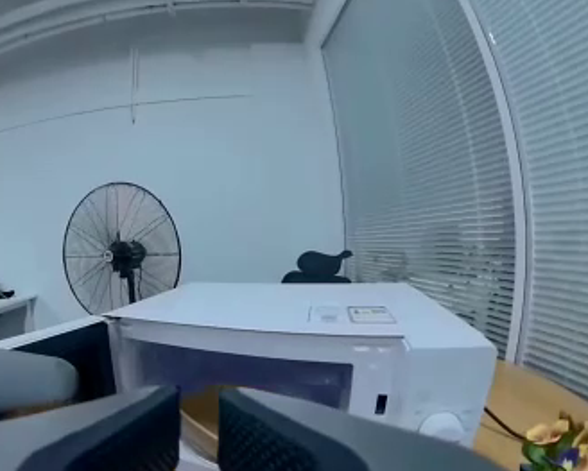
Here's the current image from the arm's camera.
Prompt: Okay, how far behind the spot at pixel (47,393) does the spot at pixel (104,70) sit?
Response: 1.44 metres

